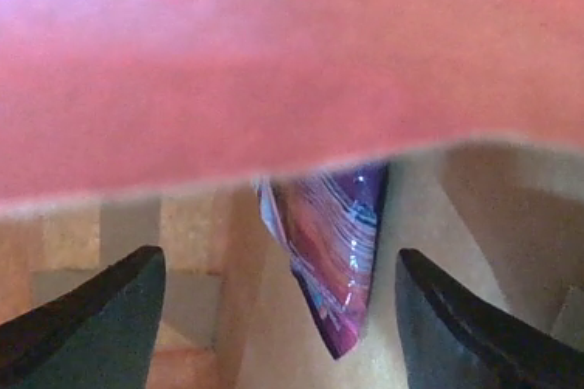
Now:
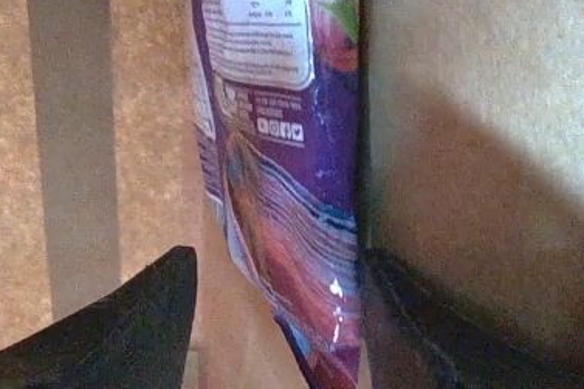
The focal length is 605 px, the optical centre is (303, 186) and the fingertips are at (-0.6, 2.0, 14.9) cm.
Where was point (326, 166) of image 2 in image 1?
[362, 174]
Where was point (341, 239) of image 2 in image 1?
[364, 231]
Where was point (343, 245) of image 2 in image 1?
[364, 235]
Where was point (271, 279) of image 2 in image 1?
[299, 247]
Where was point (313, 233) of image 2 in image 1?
[342, 222]
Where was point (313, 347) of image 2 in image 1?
[326, 305]
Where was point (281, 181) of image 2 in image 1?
[323, 179]
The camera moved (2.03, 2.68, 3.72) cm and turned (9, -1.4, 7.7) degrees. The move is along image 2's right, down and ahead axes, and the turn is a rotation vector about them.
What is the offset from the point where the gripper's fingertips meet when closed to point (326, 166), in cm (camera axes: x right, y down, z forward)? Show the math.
Same point in image 1: (362, 174)
Lens distortion: small
Corrected for the turn = (362, 174) rotated by (-9, 1.4, -7.7) degrees = (382, 260)
Disparity in y = 260 - 166 = 94 px
Pixels from centre = 260 - 186 = 74 px
Depth = (focal length * move down - pixels from centre * move ahead) / disparity = (605 * 2.68 - 74 * 3.72) / 94 = (1621.4 - 275.28) / 94 = 1346.12 / 94 = 14.3 cm
Right of the camera = (x - centre x) * depth / focal length = (326 - 303) * 14.3 / 605 = 0.5 cm
Down from the camera = (y - centre y) * depth / focal length = (166 - 186) * 14.3 / 605 = -0.5 cm
Offset = (right, down, depth) - fingertips = (0.5, -0.5, 14.3) - (-0.6, 2.0, 14.9) = (1.1, -2.5, -0.6) cm
Would the fingertips close on that exact spot? no
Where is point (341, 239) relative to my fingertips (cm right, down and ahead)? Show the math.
Same point in image 1: (364, 231)
Lens distortion: small
Corrected for the turn = (364, 231) rotated by (-9, 1.4, -7.7) degrees = (393, 319)
Disparity in y = 319 - 239 = 80 px
Pixels from centre = 319 - 186 = 133 px
Depth = (focal length * move down - pixels from centre * move ahead) / disparity = (605 * 2.68 - 133 * 3.72) / 80 = (1621.4 - 494.76) / 80 = 1126.64 / 80 = 14.1 cm
Right of the camera = (x - centre x) * depth / focal length = (341 - 303) * 14.1 / 605 = 0.9 cm
Down from the camera = (y - centre y) * depth / focal length = (239 - 186) * 14.1 / 605 = 1.2 cm
Offset = (right, down, depth) - fingertips = (0.9, 1.2, 14.1) - (-0.6, 2.0, 14.9) = (1.5, -0.8, -0.8) cm
Would the fingertips close on that exact spot? maybe
